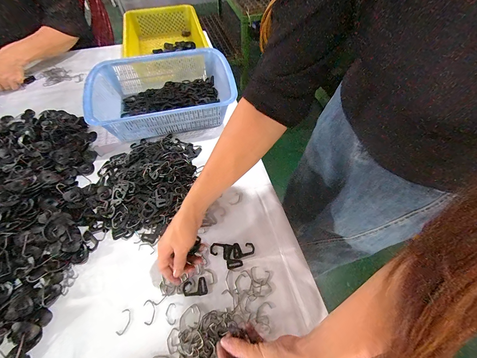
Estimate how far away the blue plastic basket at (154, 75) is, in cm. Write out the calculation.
Edge pixels: (82, 105), (236, 86)
Real span ≈ 42.5 cm
Span in pixels = √((236 - 82)² + (105 - 86)²) = 155 px
Focal length ≈ 220 px
Depth = focal length · real span / span in pixels = 220 · 42.5 / 155 = 60.3 cm
